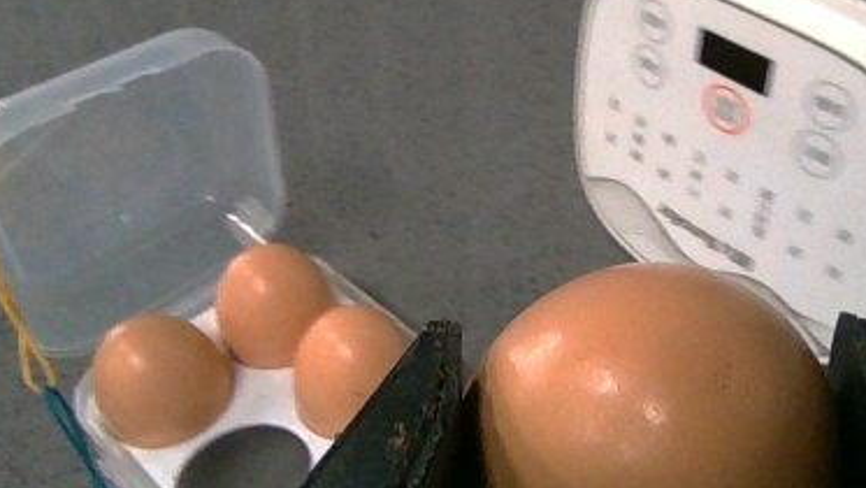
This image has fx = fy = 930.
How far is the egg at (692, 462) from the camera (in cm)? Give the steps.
True span ~ 3.6 cm
Opposite edges: (469, 458), (836, 465)
Span in the image = sqrt((836 - 469)**2 + (465 - 458)**2) = 367 px
Depth = focal length * true span / span in the image = 930 * 3.6 / 367 = 9.1 cm
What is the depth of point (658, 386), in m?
0.09
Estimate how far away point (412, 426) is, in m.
0.08
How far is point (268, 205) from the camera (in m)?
0.36
